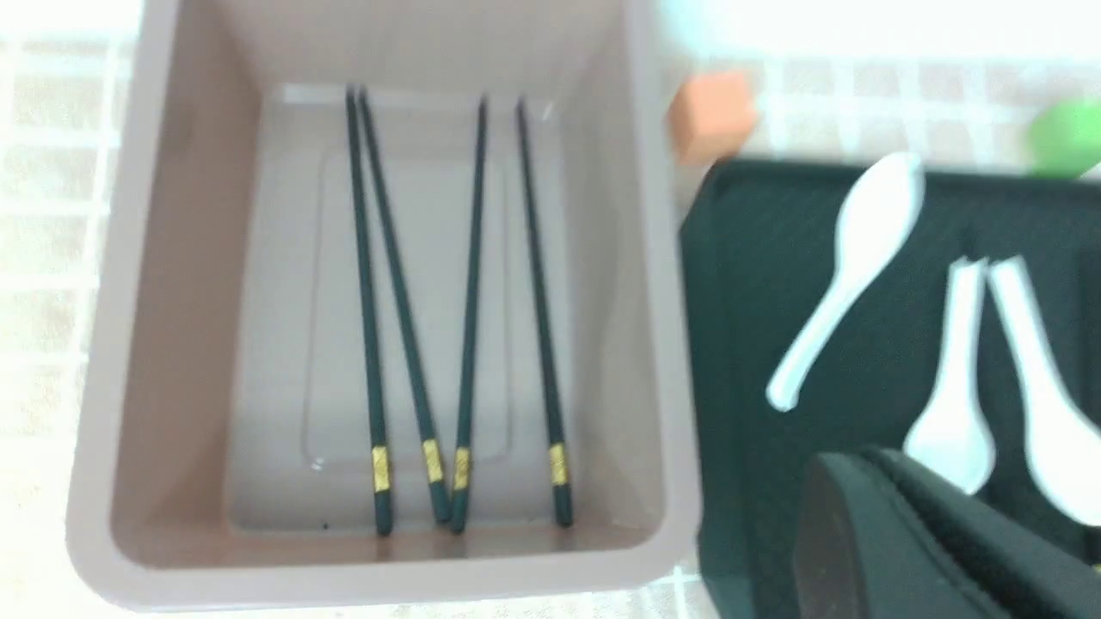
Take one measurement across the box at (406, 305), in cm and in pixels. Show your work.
True size ≈ 22.2 cm
Endpoints: (99, 305), (681, 305)
Size in the image = 681 - 99 = 582 px
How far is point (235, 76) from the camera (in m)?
0.380
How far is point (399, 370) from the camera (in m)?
0.382
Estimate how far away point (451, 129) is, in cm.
42.8
